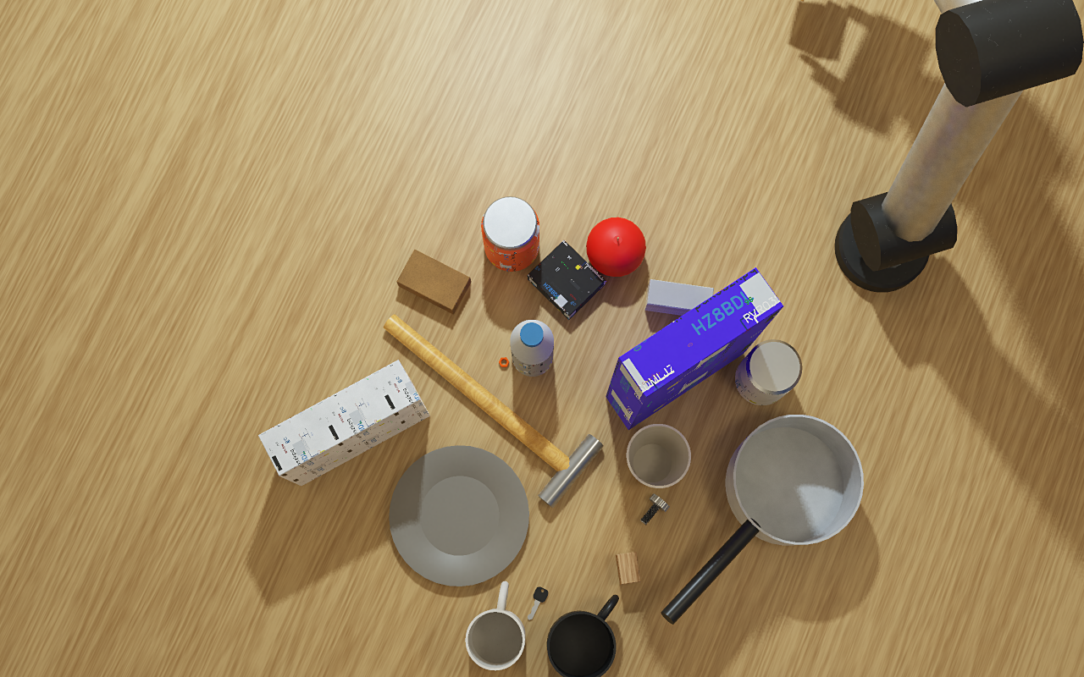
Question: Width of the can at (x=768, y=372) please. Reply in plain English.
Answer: The true width of the can at (x=768, y=372) is 7 cm.

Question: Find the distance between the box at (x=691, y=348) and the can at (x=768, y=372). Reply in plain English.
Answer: The straight-line distance between the box at (x=691, y=348) and the can at (x=768, y=372) is 24 cm.

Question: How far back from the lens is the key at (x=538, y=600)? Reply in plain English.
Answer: The estimated depth of the key at (x=538, y=600) from the camera is 178 cm.

